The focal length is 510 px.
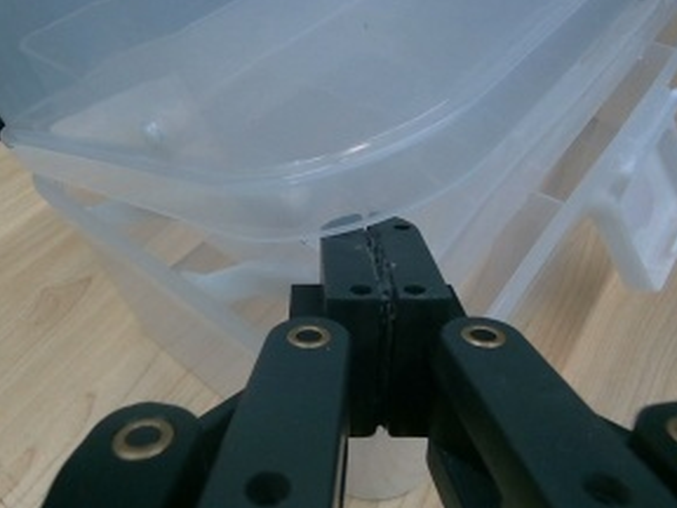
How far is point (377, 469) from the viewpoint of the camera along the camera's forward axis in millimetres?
194

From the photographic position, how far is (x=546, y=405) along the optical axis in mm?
63

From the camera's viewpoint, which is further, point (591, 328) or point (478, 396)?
point (591, 328)

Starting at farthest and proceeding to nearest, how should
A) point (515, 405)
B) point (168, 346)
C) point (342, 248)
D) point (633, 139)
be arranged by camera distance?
point (168, 346) → point (633, 139) → point (342, 248) → point (515, 405)

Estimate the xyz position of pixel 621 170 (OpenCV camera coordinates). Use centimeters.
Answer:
(10.3, -3.0, 18.8)

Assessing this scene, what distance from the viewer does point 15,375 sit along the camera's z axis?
25.0 centimetres

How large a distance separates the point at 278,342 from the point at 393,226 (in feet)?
0.19

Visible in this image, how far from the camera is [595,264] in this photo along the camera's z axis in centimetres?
28.1

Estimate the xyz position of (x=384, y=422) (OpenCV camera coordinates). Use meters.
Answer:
(0.008, 0.031, 0.092)

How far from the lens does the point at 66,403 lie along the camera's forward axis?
0.24 m

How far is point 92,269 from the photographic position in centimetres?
29.6

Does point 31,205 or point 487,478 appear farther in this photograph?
point 31,205

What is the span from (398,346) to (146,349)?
20.3 centimetres

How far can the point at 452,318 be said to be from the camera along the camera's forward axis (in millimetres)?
87

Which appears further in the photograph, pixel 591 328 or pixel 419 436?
pixel 591 328

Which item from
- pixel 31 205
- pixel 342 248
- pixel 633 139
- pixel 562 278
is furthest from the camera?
pixel 31 205

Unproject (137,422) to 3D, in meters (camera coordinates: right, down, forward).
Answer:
(-0.024, 0.020, 0.061)

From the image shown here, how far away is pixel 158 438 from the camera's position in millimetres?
59

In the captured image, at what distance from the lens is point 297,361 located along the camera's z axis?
7.2cm

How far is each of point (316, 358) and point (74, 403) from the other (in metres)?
0.21

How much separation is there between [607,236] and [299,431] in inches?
7.11

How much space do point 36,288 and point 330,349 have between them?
0.27 metres

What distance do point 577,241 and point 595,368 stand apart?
82mm
